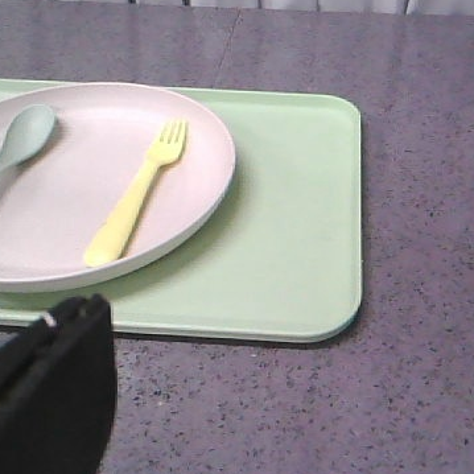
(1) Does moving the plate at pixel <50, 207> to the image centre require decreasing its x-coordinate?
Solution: No
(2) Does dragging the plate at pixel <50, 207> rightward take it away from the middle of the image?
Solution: No
